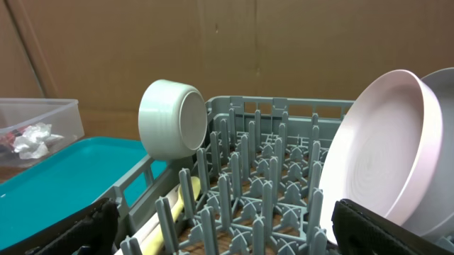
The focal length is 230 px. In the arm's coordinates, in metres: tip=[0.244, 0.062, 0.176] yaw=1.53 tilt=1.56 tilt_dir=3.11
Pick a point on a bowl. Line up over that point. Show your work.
Bowl: pixel (172, 110)
Where the gripper would land: below the picture
Error right in the picture ~ -0.068 m
Error up in the picture ~ 0.190 m
Picture right, in the arm's axes = (cos(yaw), sin(yaw)) = (cos(1.53), sin(1.53)) = (0.041, 0.999)
Picture up, in the arm's axes = (-sin(yaw), cos(yaw)) = (-0.999, 0.041)
Move = error right * picture right + error up * picture up = -0.068 * (0.041, 0.999) + 0.190 * (-0.999, 0.041) = (-0.193, -0.060) m
Goal = tip + move = (0.244, 0.062) + (-0.193, -0.060) = (0.051, 0.002) m
Distance to move = sqrt((-0.193)**2 + (-0.060)**2) = 0.202 m
Lined up before the move (within 0.02 m)? 0.202 >= 0.02, so no
